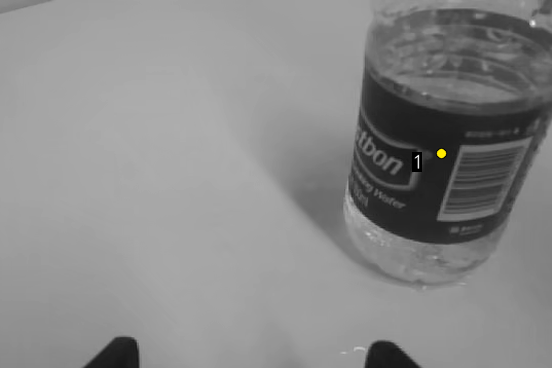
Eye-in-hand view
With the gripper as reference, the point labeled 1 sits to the right.
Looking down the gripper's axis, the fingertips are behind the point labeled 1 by four centimetres.
